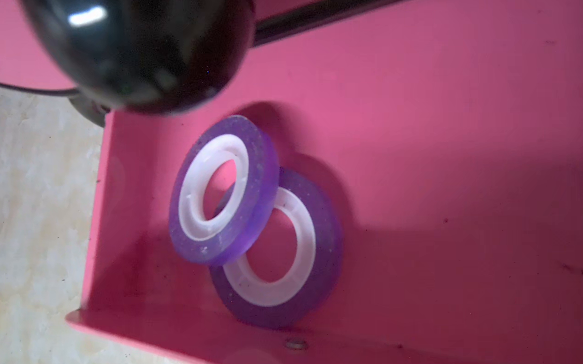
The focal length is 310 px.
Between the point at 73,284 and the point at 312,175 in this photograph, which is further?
the point at 73,284

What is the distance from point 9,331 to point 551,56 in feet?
1.622

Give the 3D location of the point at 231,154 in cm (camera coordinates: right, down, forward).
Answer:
(-2.2, -0.9, 11.5)

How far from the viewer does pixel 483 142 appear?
8.6 centimetres

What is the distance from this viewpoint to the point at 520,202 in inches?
3.22

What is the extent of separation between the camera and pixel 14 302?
339 mm

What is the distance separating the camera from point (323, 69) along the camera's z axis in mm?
113

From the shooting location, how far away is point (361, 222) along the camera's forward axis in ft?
0.342

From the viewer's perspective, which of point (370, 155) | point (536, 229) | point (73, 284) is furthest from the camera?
point (73, 284)

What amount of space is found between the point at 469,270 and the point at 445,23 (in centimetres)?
6.7

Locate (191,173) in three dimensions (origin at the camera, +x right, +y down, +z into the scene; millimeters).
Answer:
(-39, -3, 122)

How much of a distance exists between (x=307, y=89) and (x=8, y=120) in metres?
0.516

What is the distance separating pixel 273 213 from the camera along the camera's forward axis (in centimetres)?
11.7

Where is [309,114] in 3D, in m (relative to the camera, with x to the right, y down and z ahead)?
(0.006, -0.023, 0.116)

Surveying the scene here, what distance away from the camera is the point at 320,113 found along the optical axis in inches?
4.45

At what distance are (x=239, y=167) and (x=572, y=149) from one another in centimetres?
9.3

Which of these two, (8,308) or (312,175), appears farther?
(8,308)

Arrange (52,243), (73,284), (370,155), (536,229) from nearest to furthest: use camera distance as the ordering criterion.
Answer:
(536,229) < (370,155) < (73,284) < (52,243)

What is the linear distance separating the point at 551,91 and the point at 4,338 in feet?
1.649

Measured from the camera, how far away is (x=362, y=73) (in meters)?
0.105

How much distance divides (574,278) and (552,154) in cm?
2.9

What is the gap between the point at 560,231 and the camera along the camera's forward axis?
78 mm

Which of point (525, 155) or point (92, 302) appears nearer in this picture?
point (525, 155)
